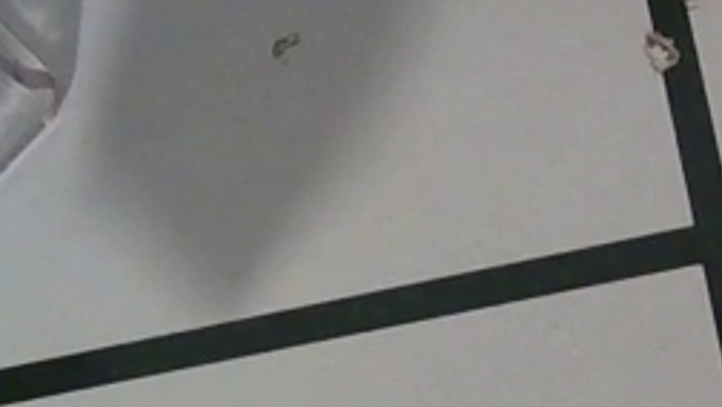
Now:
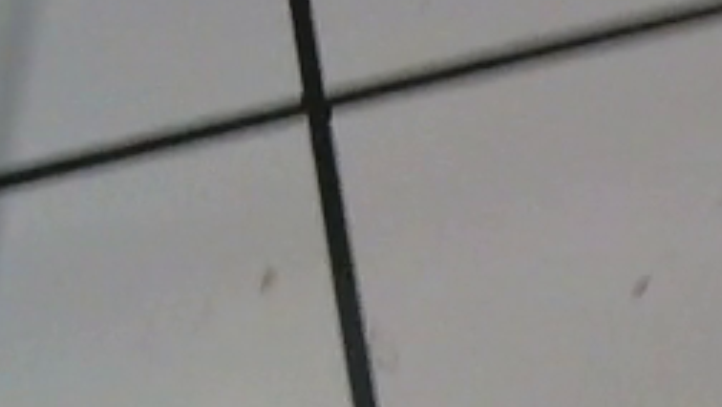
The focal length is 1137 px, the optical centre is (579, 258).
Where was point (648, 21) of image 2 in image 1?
out of view
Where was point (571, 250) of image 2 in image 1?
out of view
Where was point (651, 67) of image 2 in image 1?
out of view
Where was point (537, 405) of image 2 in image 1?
out of view
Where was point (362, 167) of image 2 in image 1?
out of view
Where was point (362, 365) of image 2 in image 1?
out of view
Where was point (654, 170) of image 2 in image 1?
out of view
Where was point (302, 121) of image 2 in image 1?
out of view
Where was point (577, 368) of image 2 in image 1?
out of view
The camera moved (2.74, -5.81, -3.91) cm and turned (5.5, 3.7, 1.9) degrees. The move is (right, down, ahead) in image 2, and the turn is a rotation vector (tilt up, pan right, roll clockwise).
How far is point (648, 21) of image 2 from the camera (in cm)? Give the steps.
Match in image 1: out of view, so can't triangulate
Depth by eye ≈ 18.6 cm
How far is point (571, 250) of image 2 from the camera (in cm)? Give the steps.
Match in image 1: out of view, so can't triangulate
Depth by eye ≈ 17.4 cm
